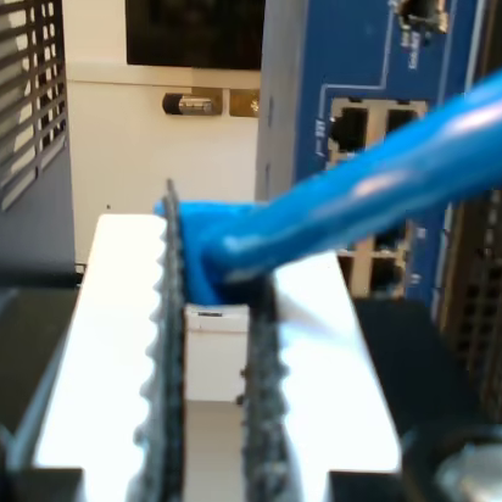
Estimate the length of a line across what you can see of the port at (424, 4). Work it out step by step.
Physical size ≈ 1.2 cm
Endpoints: (399, 3), (445, 5)
Apparent size = √((445 - 399)² + (5 - 3)²) = 46 px
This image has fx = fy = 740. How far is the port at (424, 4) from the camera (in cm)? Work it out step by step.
Distance from the camera = focal length · physical size / apparent size = 740 · 1.2 / 46 = 19.3 cm
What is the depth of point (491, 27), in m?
0.190
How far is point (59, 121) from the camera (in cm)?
57.4
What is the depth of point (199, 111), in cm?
269.1
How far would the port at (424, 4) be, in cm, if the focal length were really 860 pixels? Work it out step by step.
Distance from the camera = focal length · physical size / apparent size = 860 · 1.2 / 46 = 22.4 cm
